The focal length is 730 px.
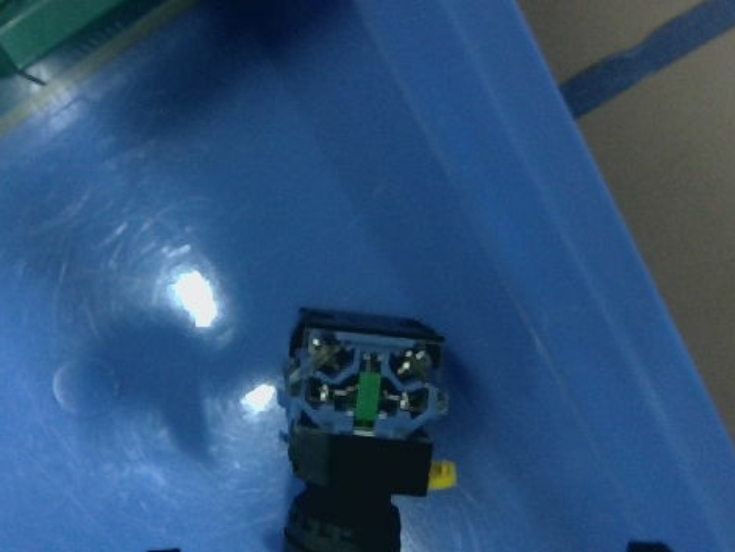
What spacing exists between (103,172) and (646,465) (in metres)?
0.158

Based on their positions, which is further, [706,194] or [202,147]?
[706,194]

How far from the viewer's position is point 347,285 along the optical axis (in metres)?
0.187

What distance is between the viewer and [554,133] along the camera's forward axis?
0.543 ft

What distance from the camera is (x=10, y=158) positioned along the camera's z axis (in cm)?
17.0

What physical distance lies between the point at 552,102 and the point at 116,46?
0.325 ft

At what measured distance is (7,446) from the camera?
0.587ft

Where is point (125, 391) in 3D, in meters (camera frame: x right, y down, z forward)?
(-0.062, 0.029, 0.182)

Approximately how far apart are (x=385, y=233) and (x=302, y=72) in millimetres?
44

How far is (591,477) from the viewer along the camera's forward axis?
204 millimetres

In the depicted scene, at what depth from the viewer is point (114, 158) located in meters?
0.174

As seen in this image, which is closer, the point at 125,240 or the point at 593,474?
the point at 125,240

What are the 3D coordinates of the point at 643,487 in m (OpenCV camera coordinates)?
(0.075, 0.058, 0.199)

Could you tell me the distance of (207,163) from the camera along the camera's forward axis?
17.7 cm

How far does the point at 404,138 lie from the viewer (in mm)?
183

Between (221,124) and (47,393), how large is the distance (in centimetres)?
8.0

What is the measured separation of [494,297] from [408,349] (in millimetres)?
37

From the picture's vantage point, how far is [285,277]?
7.25 inches

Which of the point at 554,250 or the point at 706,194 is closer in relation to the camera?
the point at 554,250

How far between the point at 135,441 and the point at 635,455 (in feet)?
0.433

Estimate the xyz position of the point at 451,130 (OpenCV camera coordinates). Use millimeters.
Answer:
(20, -36, 181)
